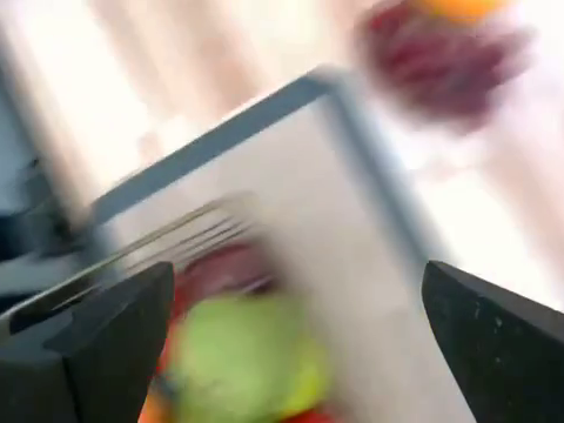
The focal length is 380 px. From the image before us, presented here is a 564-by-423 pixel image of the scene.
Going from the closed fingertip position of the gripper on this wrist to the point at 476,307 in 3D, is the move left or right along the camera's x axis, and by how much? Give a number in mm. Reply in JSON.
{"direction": "right", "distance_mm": 38}

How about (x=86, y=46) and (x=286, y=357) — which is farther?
(x=86, y=46)

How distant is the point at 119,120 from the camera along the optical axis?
37.5 cm

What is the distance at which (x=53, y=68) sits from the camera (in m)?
0.389

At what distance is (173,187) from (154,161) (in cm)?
3.3

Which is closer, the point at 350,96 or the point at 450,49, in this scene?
the point at 450,49

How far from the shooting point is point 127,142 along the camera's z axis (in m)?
0.373

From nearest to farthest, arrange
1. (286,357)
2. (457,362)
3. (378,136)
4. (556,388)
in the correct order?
(556,388), (457,362), (286,357), (378,136)

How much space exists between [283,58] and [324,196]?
130mm

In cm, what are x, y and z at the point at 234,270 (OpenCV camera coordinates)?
(-3.6, 4.5, 28.7)

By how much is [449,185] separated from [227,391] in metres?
0.232

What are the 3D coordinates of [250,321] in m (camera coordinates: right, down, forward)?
(-0.022, 0.075, 0.260)

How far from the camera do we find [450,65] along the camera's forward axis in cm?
27.8

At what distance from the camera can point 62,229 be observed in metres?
0.347

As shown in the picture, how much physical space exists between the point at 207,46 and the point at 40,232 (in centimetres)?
23.0

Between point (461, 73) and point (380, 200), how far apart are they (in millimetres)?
111

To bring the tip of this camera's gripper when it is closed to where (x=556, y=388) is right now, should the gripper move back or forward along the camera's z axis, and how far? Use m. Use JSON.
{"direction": "back", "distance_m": 0.044}

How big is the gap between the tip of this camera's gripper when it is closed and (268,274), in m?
0.186

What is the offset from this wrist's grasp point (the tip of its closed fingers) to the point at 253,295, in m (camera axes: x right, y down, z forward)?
(-0.026, 0.044, 0.174)

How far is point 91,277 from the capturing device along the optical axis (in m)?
0.373

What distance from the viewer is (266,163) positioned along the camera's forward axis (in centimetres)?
34.6

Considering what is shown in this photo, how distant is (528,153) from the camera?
306 mm

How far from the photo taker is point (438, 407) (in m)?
0.317

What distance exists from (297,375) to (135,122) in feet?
0.910

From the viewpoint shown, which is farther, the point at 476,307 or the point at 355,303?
the point at 355,303

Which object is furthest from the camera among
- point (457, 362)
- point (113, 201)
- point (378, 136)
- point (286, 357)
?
point (113, 201)

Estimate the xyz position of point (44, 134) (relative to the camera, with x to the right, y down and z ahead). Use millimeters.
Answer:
(-254, -82, 390)
